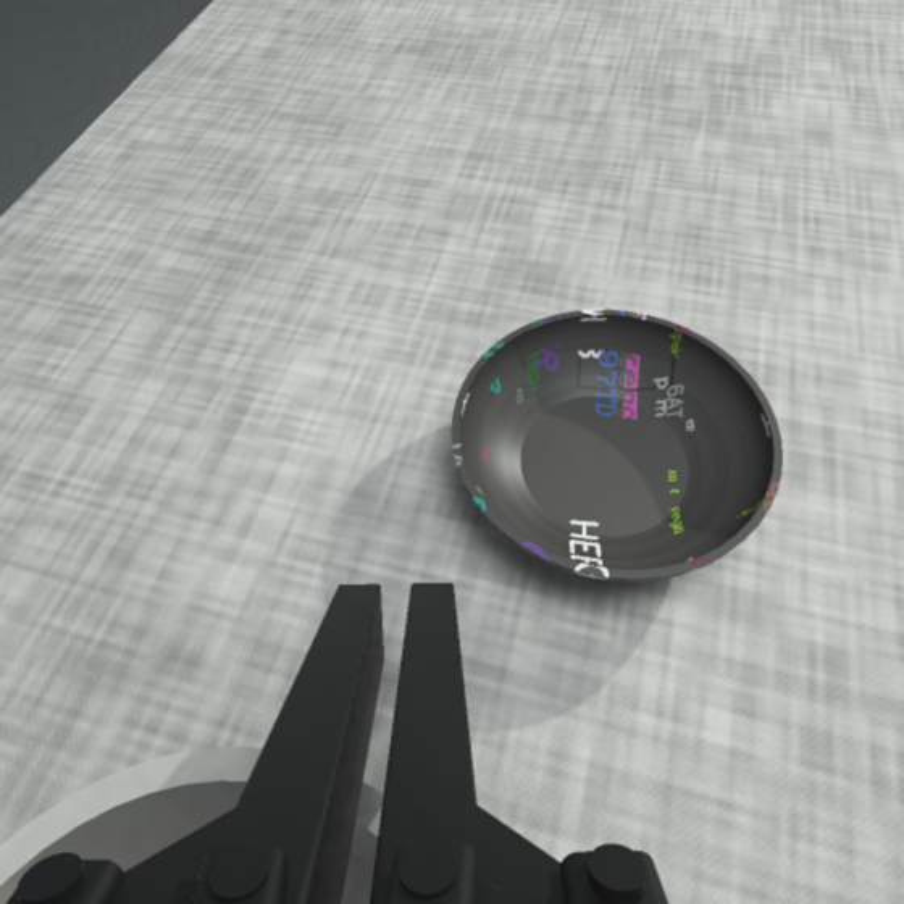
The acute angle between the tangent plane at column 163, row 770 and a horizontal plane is 0 deg.
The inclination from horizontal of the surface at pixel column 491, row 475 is 38 deg.
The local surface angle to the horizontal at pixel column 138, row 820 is 84 deg.
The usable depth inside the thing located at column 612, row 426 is 17 mm.
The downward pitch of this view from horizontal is 57 deg.
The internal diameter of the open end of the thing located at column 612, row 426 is 76 mm.
